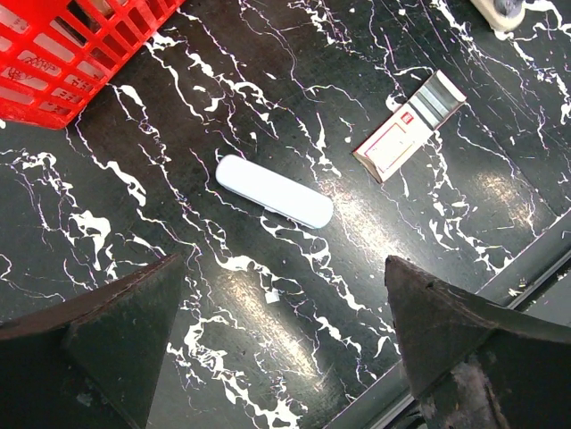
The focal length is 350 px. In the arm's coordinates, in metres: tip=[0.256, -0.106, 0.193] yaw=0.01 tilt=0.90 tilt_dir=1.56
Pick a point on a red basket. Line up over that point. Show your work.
Red basket: at (64, 48)
Going straight down, the gripper lands at: (278, 245)
Gap right in the picture: about -0.154 m
Gap up in the picture: about 0.142 m
Picture right, in the arm's axes = (cos(yaw), sin(yaw)) = (cos(0.01), sin(0.01)) = (1.000, 0.010)
Picture up, in the arm's axes = (-sin(yaw), cos(yaw)) = (-0.010, 1.000)
Move = gap right * picture right + gap up * picture up = -0.154 * (1.000, 0.010) + 0.142 * (-0.010, 1.000) = (-0.155, 0.140) m
New position = tip + move = (0.256, -0.106) + (-0.155, 0.140) = (0.101, 0.034) m
Length of the move = sqrt((-0.155)^2 + 0.140^2) = 0.209 m
Lined up to begin with (within 0.02 m)? 0.209 >= 0.02, so no
